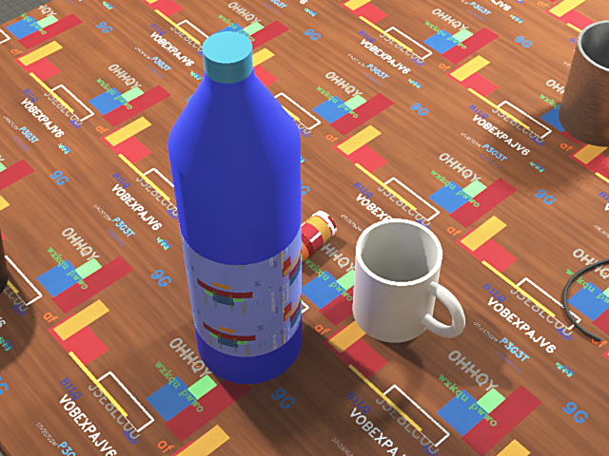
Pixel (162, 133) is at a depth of 39.1 inches.
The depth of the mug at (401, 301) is 30.9 inches.
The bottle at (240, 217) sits 25.5 inches from the camera.
